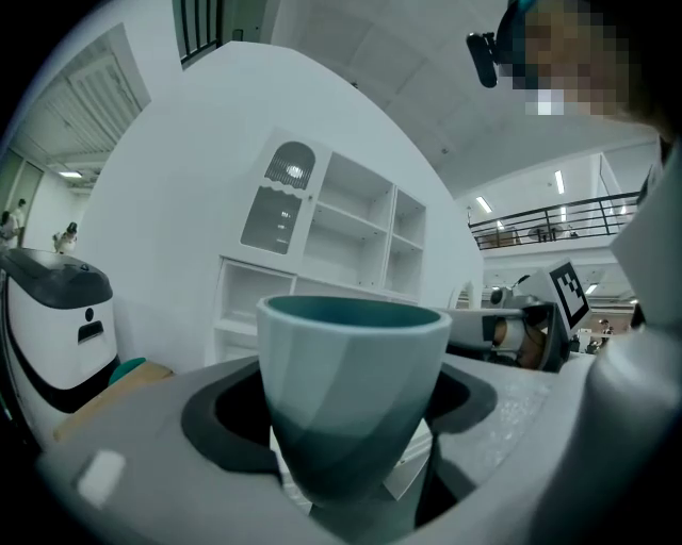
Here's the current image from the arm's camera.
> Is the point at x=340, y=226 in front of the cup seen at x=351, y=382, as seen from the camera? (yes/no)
No
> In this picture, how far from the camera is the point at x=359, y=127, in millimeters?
1005
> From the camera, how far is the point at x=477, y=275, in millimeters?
1627
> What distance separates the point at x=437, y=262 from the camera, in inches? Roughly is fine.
49
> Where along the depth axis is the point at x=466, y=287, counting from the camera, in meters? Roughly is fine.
1.47
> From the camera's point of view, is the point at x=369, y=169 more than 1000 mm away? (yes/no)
No
